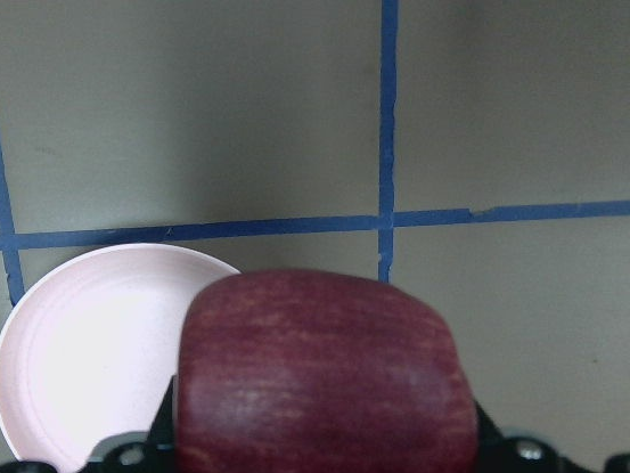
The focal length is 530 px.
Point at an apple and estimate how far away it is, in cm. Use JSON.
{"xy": [327, 427], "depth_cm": 11.5}
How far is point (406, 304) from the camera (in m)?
0.141
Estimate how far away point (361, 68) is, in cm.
32.4
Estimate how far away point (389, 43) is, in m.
0.321
